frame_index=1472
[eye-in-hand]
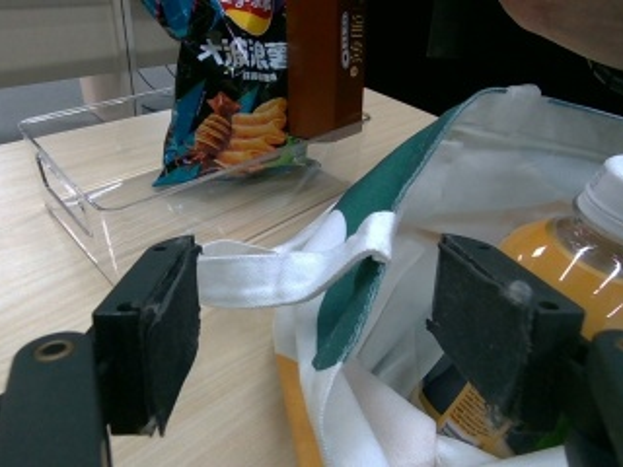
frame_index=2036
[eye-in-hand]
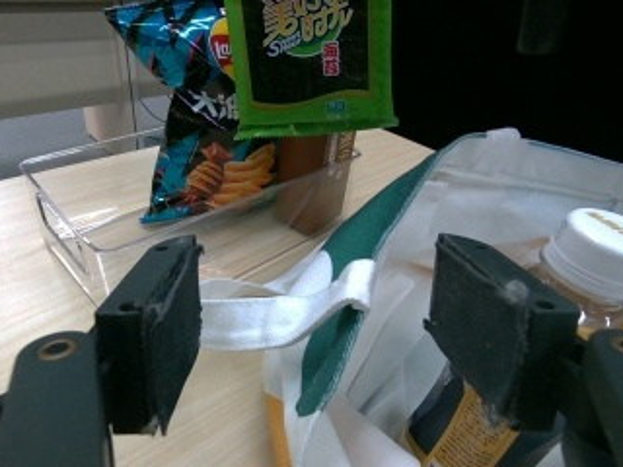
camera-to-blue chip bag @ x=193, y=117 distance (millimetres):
345
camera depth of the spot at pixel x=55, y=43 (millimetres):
1343
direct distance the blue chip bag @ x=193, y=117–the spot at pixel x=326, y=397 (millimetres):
272
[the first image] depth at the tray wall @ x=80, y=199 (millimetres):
256
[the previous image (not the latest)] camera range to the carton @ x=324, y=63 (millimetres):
332
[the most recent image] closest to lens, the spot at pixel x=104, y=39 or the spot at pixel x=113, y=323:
spot at pixel x=113, y=323
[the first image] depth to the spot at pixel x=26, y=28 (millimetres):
1277
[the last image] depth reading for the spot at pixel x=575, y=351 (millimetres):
73
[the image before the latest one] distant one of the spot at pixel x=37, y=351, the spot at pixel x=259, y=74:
spot at pixel x=259, y=74
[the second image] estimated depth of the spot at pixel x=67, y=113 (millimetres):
2244
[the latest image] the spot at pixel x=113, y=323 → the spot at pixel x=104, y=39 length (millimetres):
1695
